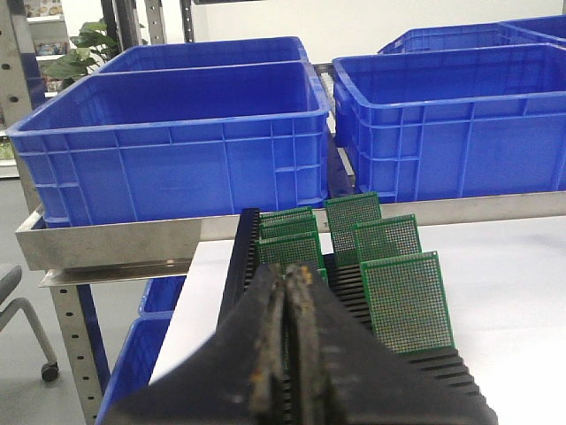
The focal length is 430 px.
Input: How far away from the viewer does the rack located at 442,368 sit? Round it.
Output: 13 inches.
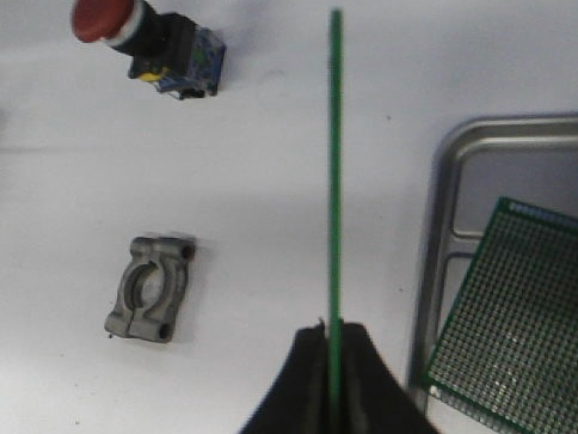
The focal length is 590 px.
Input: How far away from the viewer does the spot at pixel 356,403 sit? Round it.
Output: 3 inches.
